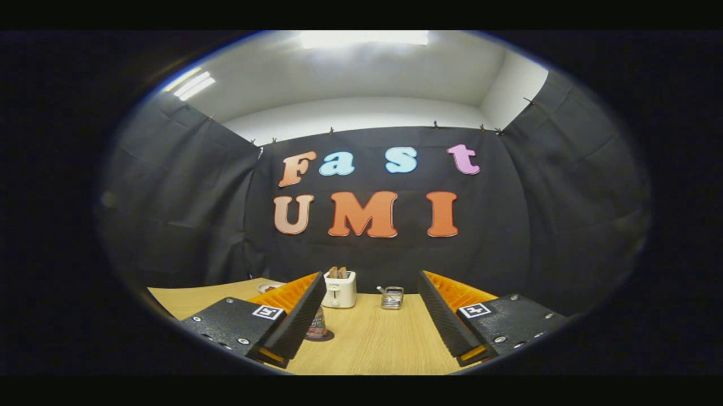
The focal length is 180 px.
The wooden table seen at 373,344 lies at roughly 39 cm from the camera.
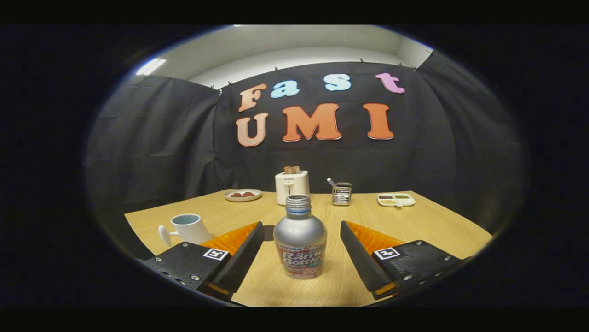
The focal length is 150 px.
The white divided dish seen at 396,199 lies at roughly 52 cm from the camera.
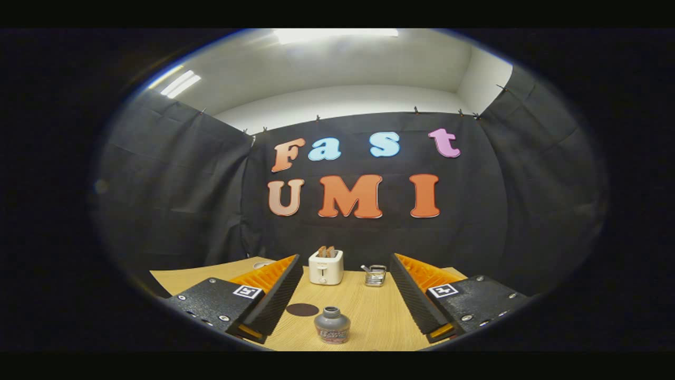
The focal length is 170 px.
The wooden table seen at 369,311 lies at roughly 46 cm from the camera.
